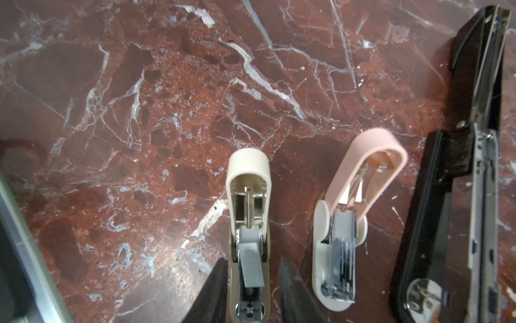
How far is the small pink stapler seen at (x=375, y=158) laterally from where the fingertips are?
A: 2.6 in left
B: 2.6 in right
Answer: B
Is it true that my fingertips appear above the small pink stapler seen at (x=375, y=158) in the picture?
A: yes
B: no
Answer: B
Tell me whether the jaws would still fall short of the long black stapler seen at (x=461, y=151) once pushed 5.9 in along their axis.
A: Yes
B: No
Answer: B
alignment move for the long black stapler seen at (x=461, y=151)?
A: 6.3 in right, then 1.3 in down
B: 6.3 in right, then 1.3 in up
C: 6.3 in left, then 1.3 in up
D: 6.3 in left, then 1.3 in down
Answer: B
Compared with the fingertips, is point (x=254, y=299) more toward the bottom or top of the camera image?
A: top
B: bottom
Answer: B
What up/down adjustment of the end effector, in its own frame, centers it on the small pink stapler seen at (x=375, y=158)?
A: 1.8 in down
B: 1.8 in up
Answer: B
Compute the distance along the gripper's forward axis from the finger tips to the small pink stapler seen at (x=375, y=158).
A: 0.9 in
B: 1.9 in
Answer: A
